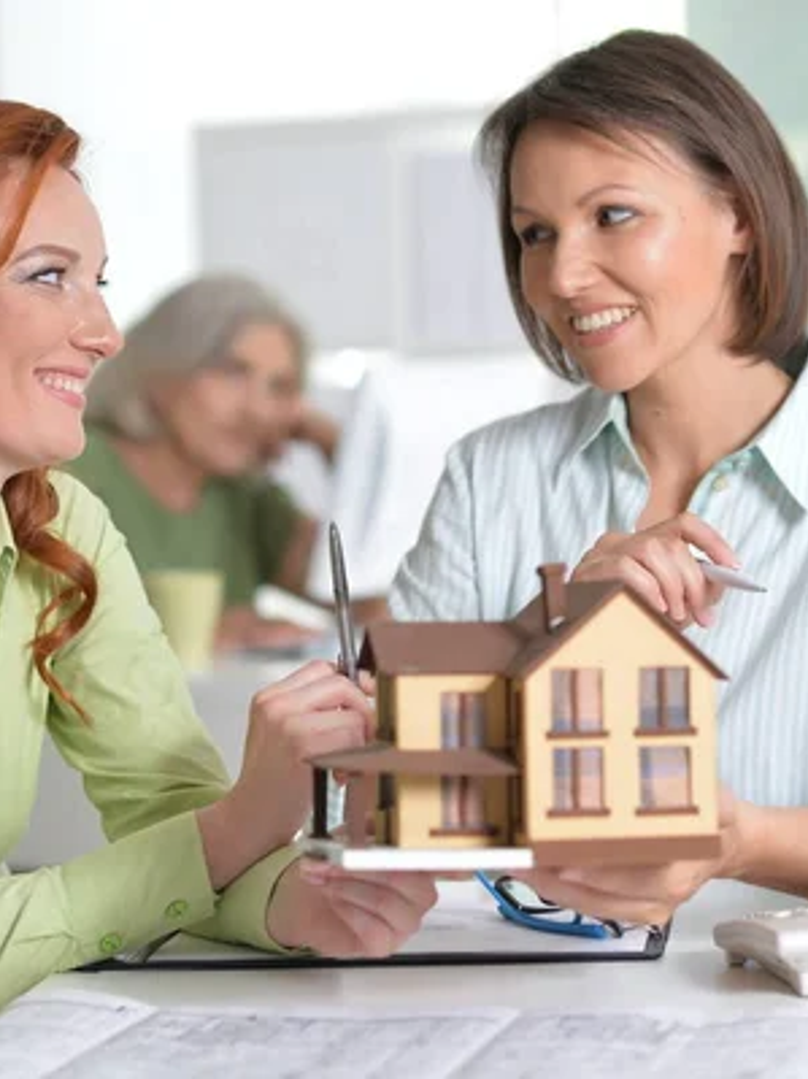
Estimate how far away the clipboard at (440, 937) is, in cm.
204.0
